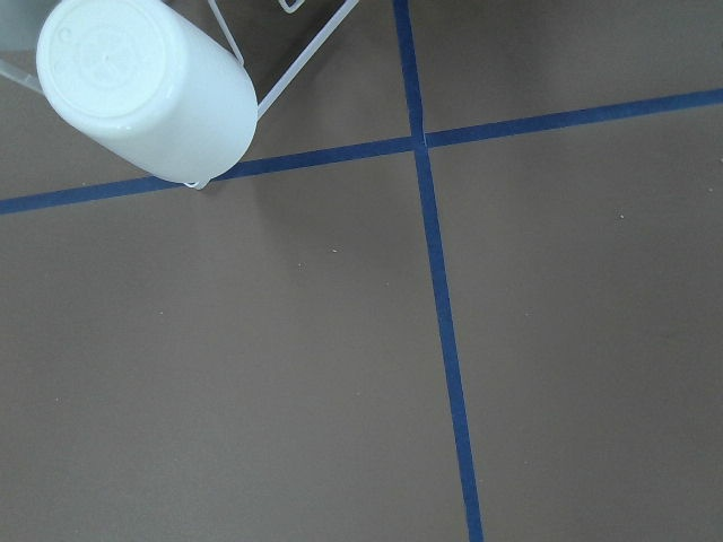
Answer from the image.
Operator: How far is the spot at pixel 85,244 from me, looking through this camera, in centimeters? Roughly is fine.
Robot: Roughly 36 centimeters from the viewpoint.
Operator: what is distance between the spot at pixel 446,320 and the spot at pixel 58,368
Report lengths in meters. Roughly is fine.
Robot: 0.27 meters
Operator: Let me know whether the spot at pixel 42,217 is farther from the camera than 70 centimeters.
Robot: Nope
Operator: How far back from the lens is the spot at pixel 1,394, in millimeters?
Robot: It's 366 millimeters away.
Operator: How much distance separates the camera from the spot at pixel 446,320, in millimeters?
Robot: Looks like 355 millimeters.
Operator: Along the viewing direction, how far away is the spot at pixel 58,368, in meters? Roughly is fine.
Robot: Roughly 0.36 meters.
